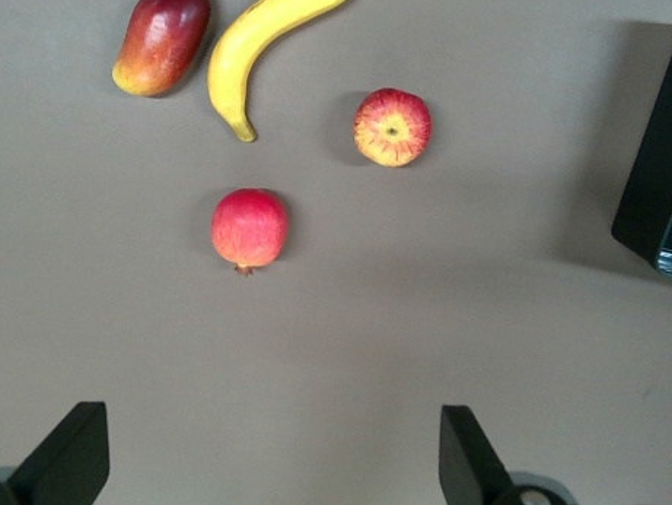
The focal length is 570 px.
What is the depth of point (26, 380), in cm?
65.9
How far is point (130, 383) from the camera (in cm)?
65.5
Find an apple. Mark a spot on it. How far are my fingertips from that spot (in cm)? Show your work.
Where the fingertips would meet: pixel (273, 434), depth ≈ 16.4 cm
Apple: pixel (394, 118), depth ≈ 51.9 cm
Ahead = object depth - fingertip depth = 51.9 - 16.4 = 35.5 cm
Right of the fingertips ≈ 8.8 cm
Down from the fingertips ≈ -15.6 cm
Distance = √(ahead² + right² + down²) = √(35.5² + 8.8² + (-15.6)²) = 39.8 cm
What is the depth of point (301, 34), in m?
0.567
